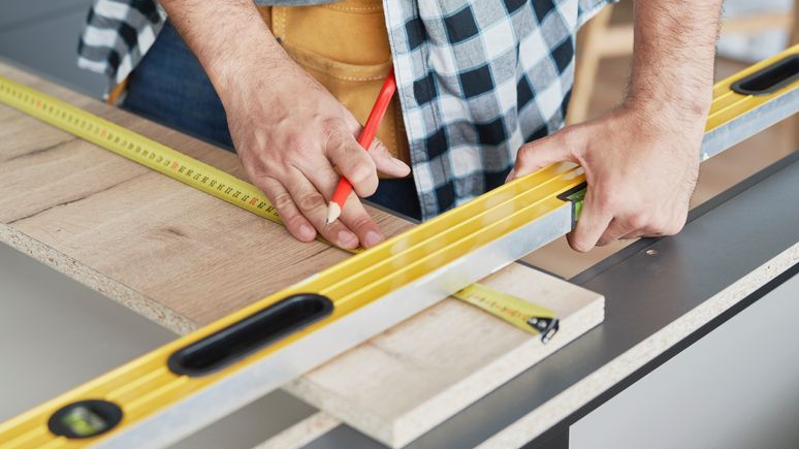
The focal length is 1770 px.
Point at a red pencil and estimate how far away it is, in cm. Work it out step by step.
Pixel: (363, 142)
Endpoints: (328, 223), (392, 68)
Apparent size = √((392 − 328)² + (223 − 68)²) = 168 px
True size ≈ 14.2 cm
Distance from the camera = focal length × true size ÷ apparent size = 1770 × 14.2 ÷ 168 = 149.6 cm
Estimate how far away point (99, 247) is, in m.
1.406
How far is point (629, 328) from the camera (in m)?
1.317
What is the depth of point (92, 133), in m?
1.632
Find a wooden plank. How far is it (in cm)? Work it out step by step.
Pixel: (444, 360)
Endpoints: (326, 410), (599, 295)
Apparent size = √((599 − 326)² + (410 − 295)²) = 296 px
True size ≈ 20.7 cm
Distance from the camera = focal length × true size ÷ apparent size = 1770 × 20.7 ÷ 296 = 123.8 cm
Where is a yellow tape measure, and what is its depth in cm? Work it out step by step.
Pixel: (512, 310)
Endpoints: (462, 289), (557, 329)
Apparent size = √((557 − 462)² + (329 − 289)²) = 103 px
True size ≈ 7.6 cm
Distance from the camera = focal length × true size ÷ apparent size = 1770 × 7.6 ÷ 103 = 130.6 cm
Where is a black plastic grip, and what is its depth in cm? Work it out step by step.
Pixel: (249, 334)
Endpoints: (170, 370), (329, 299)
Apparent size = √((329 − 170)² + (370 − 299)²) = 174 px
True size ≈ 11.9 cm
Distance from the camera = focal length × true size ÷ apparent size = 1770 × 11.9 ÷ 174 = 121.1 cm
